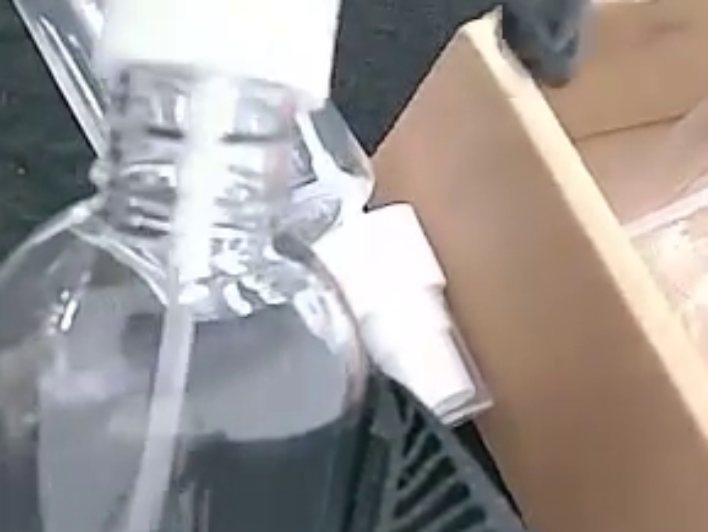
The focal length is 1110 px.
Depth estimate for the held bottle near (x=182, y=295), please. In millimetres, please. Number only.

106

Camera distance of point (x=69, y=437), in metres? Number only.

0.106

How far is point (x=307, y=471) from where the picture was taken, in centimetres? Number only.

11.5

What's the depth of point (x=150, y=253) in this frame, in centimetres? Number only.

10.6

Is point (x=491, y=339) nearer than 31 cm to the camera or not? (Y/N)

Y

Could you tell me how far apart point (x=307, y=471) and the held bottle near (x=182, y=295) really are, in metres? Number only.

0.024

